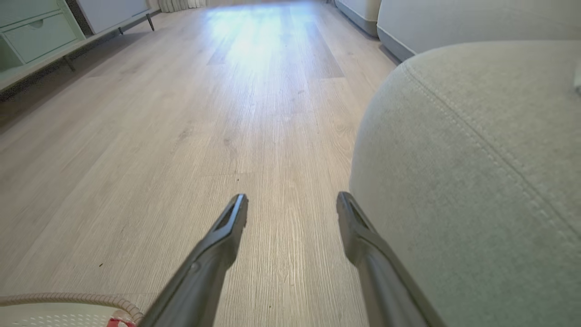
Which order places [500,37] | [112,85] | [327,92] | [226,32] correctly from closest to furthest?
[500,37] < [327,92] < [112,85] < [226,32]

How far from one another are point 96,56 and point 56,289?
1.957 metres

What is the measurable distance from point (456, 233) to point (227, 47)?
1740 millimetres

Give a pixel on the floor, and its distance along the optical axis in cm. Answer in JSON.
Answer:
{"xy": [204, 113], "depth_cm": 91.0}

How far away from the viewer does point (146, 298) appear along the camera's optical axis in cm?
41.5

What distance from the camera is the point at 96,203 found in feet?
1.962

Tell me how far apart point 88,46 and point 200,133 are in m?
1.940

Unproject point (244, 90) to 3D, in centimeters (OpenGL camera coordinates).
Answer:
(-20.7, 34.1, -104.8)

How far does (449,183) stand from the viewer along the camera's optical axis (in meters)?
0.171

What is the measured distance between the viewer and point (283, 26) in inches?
75.80

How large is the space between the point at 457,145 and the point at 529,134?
4.2 cm

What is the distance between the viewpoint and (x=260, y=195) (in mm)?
578

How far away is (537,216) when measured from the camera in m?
0.117

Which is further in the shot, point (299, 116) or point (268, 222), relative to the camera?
point (299, 116)

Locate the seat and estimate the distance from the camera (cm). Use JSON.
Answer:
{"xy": [476, 159], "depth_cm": 15.8}

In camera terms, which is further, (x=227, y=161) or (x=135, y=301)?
(x=227, y=161)

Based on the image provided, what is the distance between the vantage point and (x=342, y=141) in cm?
71.3

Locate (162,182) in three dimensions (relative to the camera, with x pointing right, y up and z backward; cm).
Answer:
(-36.1, -5.4, -64.0)

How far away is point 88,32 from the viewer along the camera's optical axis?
134.6 centimetres
